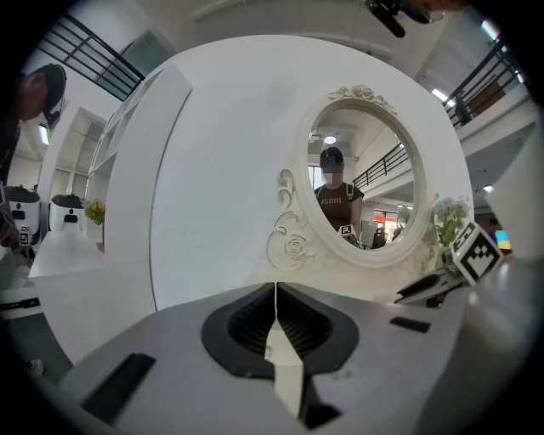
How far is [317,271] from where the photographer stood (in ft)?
1.128

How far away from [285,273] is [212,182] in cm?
43.4

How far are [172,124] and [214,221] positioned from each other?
2.261 feet

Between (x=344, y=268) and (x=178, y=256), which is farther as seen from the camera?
(x=178, y=256)

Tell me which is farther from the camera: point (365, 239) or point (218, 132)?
point (218, 132)

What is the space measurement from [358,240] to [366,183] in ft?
0.682

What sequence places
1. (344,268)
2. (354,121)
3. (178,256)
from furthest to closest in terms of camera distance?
(178,256) > (354,121) > (344,268)

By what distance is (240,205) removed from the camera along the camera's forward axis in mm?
449

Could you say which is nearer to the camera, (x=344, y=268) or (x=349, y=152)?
(x=344, y=268)

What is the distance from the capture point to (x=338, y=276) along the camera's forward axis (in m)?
0.332

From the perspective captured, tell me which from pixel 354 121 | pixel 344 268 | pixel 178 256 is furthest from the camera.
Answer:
pixel 178 256

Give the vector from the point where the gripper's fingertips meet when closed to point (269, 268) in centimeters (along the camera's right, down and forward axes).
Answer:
(-2.0, 9.8, 25.1)

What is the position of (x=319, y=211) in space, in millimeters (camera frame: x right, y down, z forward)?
(127, -16, 340)

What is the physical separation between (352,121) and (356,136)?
0.072 m

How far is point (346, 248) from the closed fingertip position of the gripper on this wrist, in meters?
0.289

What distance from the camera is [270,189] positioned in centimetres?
43.5

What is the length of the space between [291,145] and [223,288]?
59.7cm

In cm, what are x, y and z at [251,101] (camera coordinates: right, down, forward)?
(-10.3, -54.8, 47.3)

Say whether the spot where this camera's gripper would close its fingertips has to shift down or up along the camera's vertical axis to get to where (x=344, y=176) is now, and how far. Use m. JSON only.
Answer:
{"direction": "up", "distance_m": 0.199}

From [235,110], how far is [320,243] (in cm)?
66.7

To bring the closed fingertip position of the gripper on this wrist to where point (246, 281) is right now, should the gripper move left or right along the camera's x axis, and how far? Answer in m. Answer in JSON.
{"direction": "left", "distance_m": 0.102}

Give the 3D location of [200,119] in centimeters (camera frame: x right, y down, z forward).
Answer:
(-38.3, -51.9, 51.9)

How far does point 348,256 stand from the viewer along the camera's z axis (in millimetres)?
319

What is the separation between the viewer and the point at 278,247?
362 millimetres

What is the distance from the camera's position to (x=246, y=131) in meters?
0.466

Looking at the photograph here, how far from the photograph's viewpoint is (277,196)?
1.409ft

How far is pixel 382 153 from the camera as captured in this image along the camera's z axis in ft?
1.249
